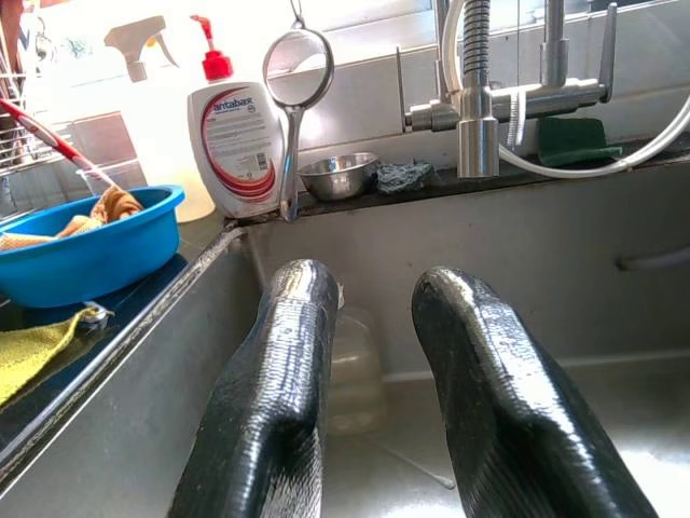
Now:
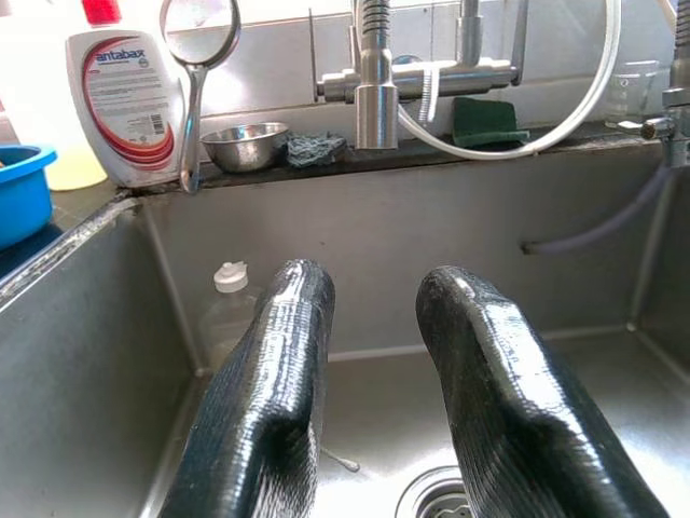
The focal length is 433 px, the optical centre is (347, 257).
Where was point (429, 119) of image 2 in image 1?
[517, 142]
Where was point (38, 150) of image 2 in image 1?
[170, 191]
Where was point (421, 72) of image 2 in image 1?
[507, 98]
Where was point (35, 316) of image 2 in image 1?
[175, 333]
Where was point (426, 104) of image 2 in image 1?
[514, 128]
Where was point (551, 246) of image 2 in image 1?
[650, 262]
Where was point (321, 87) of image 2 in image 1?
[409, 118]
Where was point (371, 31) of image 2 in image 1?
[471, 71]
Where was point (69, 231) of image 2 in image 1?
[194, 259]
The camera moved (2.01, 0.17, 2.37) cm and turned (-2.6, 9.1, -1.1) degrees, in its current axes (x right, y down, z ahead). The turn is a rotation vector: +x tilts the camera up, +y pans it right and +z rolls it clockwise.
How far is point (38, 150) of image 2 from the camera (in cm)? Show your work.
In image 1: (170, 191)
Lens distortion: small
With the camera's turn undone = (170, 191) rotated by (2.6, -9.1, 1.1) degrees = (83, 160)
Disparity in x = 83 − 38 = 45 px
Pixels from centre = 83 − 347 = -264 px
Depth = (focal length × move right − pixels from centre × move ahead) ÷ disparity = (433 × 2.01 − (-264) × 2.37) ÷ 45 = (870.33 − (-625.68)) ÷ 45 = 1496.01 ÷ 45 = 33.2 cm
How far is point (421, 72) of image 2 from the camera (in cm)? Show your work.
In image 1: (507, 98)
Lens distortion: small
With the camera's turn undone = (507, 98) rotated by (2.6, -9.1, 1.1) degrees = (438, 85)
Disparity in x = 438 − 421 = 17 px
Pixels from centre = 438 − 347 = 91 px
Depth = (focal length × move right − pixels from centre × move ahead) ÷ disparity = (433 × 2.01 − 91 × 2.37) ÷ 17 = (870.33 − 215.67) ÷ 17 = 654.66 ÷ 17 = 38.5 cm
